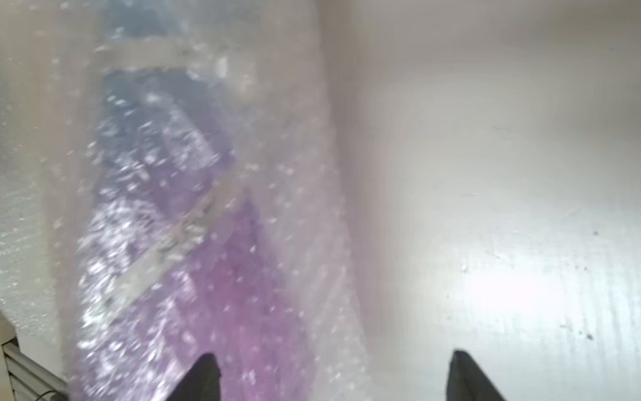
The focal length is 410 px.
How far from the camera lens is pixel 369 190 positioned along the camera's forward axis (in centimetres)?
19.0

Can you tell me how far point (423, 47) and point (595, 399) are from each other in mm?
139

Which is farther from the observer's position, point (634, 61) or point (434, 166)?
point (434, 166)

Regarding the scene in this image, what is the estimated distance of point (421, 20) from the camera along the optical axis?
0.155m

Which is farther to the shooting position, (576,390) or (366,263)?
(366,263)

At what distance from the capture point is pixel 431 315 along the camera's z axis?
190mm

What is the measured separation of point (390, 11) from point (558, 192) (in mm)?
92

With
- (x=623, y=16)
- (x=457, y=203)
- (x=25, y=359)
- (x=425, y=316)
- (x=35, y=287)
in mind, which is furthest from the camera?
(x=25, y=359)

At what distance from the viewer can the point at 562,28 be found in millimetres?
131

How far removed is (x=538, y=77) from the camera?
0.139 meters

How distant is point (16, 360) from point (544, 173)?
2.642 feet

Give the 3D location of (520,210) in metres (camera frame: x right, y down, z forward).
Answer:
(0.076, 0.003, 0.155)

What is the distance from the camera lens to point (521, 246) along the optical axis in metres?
0.159

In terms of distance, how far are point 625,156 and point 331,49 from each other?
118 millimetres

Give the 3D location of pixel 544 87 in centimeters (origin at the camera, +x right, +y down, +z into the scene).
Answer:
(7.9, -3.7, 13.9)

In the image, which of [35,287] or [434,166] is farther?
[35,287]

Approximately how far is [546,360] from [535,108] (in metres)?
0.092

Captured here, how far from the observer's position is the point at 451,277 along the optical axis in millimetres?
179

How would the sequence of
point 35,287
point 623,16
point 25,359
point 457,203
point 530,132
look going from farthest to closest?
point 25,359
point 35,287
point 457,203
point 530,132
point 623,16

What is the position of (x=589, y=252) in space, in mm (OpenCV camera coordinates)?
(95, 16, 146)

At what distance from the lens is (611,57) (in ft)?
0.413

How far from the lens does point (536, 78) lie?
0.139m
